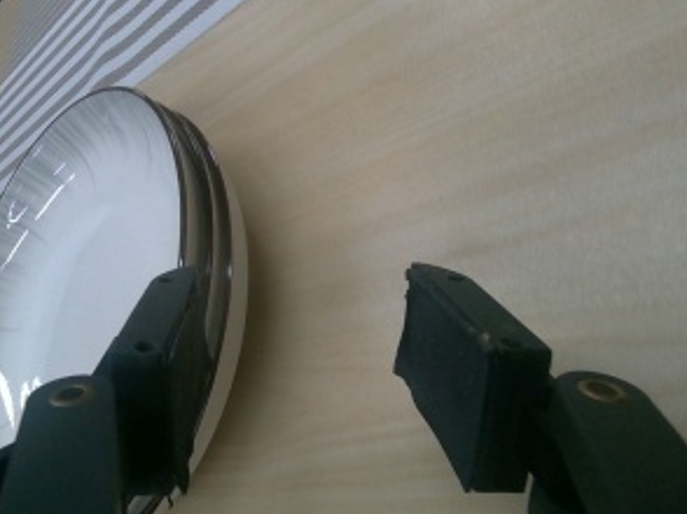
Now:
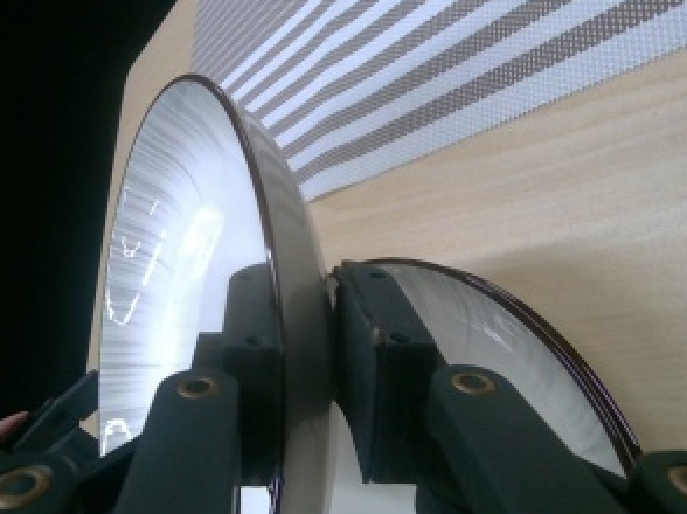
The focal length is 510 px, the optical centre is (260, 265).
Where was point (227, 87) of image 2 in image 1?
[38, 51]
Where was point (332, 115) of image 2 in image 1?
[109, 51]
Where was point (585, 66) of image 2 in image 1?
out of view
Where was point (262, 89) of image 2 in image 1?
[63, 46]
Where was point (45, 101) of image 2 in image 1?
out of view
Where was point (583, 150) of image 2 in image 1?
[252, 32]
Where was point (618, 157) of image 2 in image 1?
[269, 31]
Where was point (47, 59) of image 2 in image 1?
out of view
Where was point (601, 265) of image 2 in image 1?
[255, 105]
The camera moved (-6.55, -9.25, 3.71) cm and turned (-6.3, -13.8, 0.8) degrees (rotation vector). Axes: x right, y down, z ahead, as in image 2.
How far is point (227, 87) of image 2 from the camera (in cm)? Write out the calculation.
In image 1: (38, 51)
Lens distortion: small
Corrected for the turn = (38, 51) rotated by (6.3, 13.8, -0.8) degrees = (162, 3)
Parallax in y = 3 - 87 = -84 px
Pixels from centre = 3 - 265 = -262 px
Depth = (focal length × move down - pixels from centre × move ahead) / parallax = (510 × (-9.25) - (-262) × 3.71) / (-84) = (-4717.5 - (-972.02)) / (-84) = -3745.48 / (-84) = 44.6 cm
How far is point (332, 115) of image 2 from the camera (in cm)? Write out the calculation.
In image 1: (109, 51)
Lens distortion: small
Corrected for the turn = (109, 51) rotated by (6.3, 13.8, -0.8) degrees = (228, -6)
Parallax in y = -6 - 115 = -121 px
Pixels from centre = -6 - 265 = -271 px
Depth = (focal length × move down - pixels from centre × move ahead) / parallax = (510 × (-9.25) - (-271) × 3.71) / (-121) = (-4717.5 - (-1005.41)) / (-121) = -3712.09 / (-121) = 30.7 cm
